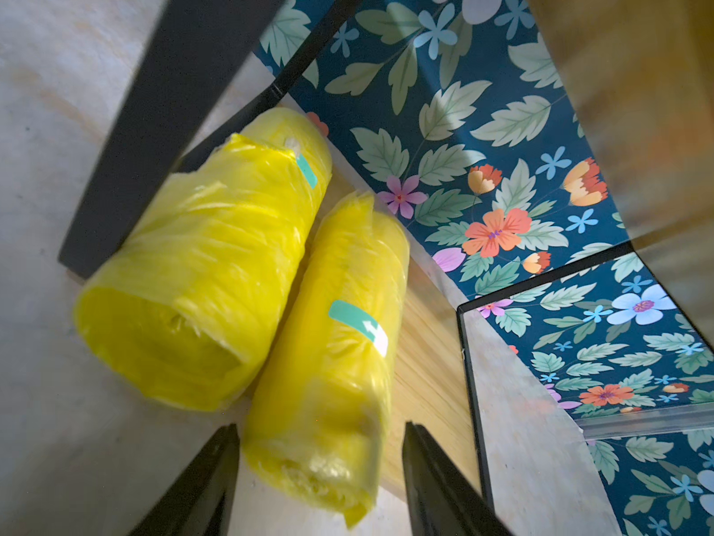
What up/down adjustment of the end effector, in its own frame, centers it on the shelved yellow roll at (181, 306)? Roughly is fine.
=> 0.05m up
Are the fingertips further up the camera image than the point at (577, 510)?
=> yes
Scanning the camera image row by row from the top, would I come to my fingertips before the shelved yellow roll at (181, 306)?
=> no
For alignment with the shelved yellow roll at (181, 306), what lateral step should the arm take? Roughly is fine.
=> 0.03m to the left
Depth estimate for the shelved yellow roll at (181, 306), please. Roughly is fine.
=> 0.07m
